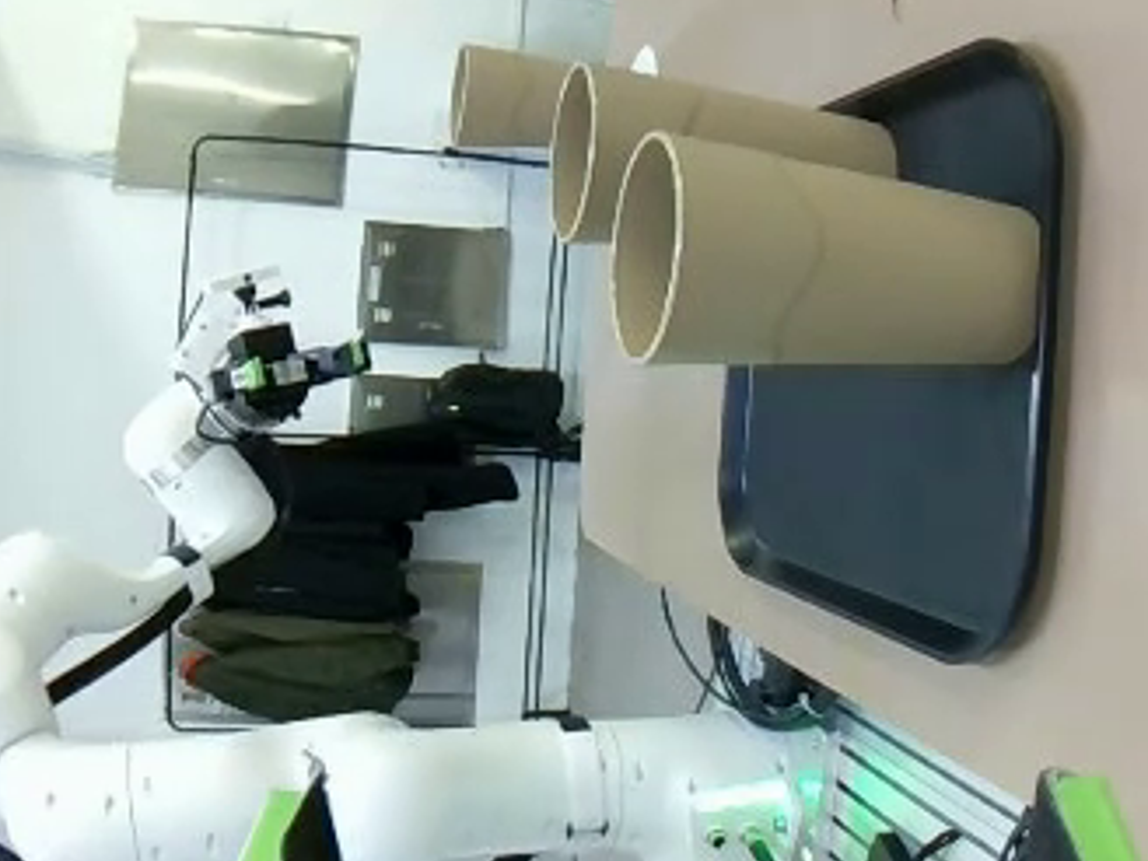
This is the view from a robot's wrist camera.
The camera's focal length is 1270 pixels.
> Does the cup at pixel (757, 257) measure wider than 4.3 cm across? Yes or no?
yes
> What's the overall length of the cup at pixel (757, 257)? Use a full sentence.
The overall length of the cup at pixel (757, 257) works out to 16.8 cm.
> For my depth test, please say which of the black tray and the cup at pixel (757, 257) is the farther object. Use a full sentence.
Comparing the black tray with the cup at pixel (757, 257), the object at greater depth is the black tray.
